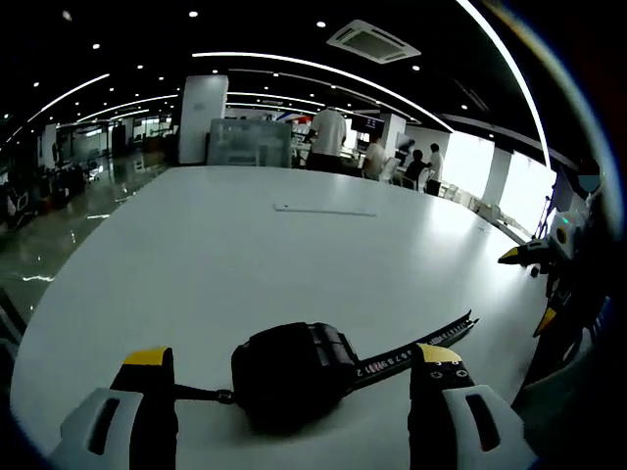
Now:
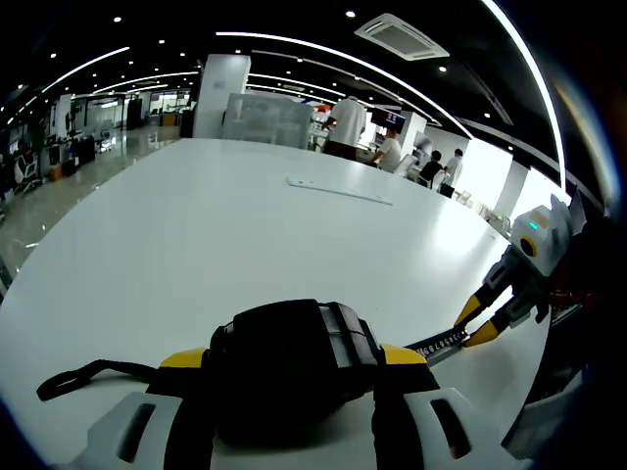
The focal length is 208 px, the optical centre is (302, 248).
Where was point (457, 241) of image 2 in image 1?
[444, 241]
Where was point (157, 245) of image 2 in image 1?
[164, 283]
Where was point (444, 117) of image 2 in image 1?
[423, 114]
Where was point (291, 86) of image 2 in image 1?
[270, 101]
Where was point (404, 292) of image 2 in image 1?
[392, 301]
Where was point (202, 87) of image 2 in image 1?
[183, 110]
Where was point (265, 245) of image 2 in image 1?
[262, 273]
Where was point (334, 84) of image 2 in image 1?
[312, 95]
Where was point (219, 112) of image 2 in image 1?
[202, 133]
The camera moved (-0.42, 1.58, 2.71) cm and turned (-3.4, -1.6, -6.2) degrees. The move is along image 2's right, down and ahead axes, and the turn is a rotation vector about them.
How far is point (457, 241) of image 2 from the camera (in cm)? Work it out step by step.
Same point in image 1: (444, 241)
Lens distortion: too large to triangulate
Depth ≈ 46.7 cm
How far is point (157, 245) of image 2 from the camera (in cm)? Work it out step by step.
Same point in image 1: (164, 283)
Lens distortion: too large to triangulate
Depth ≈ 19.8 cm
